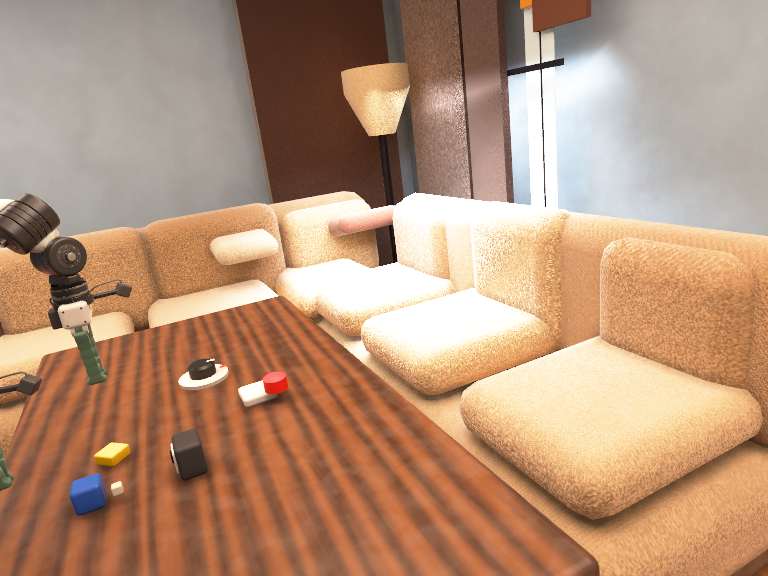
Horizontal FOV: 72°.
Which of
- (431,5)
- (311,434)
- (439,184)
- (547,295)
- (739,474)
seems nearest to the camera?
(311,434)

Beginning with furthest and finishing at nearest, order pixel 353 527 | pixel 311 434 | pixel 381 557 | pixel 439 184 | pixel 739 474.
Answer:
pixel 439 184, pixel 739 474, pixel 311 434, pixel 353 527, pixel 381 557

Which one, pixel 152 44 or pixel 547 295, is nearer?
pixel 547 295

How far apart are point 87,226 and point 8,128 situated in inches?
27.17

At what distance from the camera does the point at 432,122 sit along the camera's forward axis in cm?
349.5

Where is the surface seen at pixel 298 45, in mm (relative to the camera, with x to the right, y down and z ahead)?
(-568, -1612, 3516)

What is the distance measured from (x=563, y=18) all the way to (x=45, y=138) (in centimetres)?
300.5

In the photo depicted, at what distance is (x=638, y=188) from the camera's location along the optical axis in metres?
2.48

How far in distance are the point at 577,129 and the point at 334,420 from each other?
7.256 ft

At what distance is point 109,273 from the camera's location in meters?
2.90

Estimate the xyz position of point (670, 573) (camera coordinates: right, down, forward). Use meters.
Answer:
(0.701, 0.698, 1.294)

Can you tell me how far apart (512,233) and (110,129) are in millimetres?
2681

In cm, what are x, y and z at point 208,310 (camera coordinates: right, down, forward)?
(-91.6, 11.7, 275.9)

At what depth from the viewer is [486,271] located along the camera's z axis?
2383 millimetres

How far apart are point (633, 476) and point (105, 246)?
273.2 cm

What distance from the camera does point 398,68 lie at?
10.903 feet

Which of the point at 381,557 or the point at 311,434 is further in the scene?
the point at 311,434

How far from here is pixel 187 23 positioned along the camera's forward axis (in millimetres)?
3423

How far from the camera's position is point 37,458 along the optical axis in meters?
1.15

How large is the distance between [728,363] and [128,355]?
177.5 centimetres

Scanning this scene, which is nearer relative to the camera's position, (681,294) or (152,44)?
(681,294)

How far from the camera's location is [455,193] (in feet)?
11.32

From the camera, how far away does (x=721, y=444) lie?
139.5 cm
